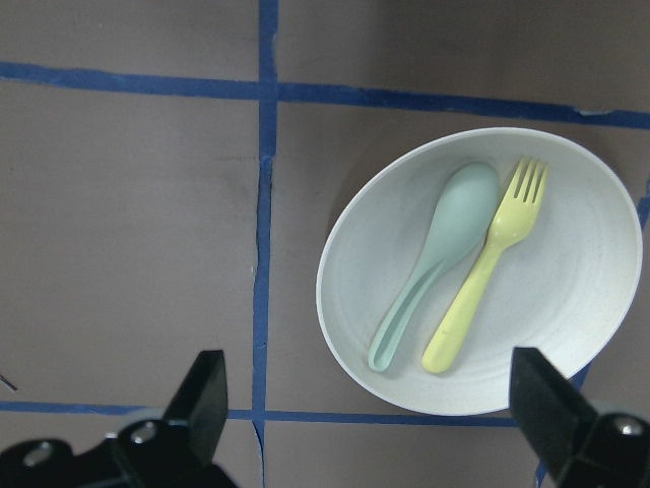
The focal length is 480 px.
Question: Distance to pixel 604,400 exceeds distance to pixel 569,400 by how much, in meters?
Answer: 0.256

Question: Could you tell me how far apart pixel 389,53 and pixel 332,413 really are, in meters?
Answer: 0.255

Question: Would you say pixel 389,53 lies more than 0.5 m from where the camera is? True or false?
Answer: false

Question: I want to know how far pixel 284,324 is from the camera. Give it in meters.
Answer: 0.323

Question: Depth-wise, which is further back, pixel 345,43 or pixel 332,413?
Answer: pixel 332,413

